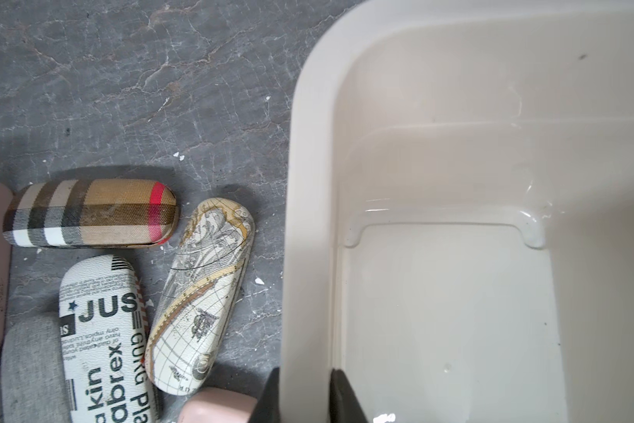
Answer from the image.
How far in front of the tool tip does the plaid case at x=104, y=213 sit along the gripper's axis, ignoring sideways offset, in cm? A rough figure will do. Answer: About 14 cm along the axis.
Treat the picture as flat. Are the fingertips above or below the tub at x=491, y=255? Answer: In the picture, the fingertips are below the tub at x=491, y=255.
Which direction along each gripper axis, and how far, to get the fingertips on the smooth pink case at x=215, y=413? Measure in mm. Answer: Go 77 mm left, 123 mm down and 61 mm forward.
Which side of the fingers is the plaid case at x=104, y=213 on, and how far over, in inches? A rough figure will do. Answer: 7 in left, more or less.
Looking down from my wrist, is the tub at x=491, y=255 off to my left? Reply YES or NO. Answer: NO.
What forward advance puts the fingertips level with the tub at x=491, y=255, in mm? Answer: About 122 mm, forward only.
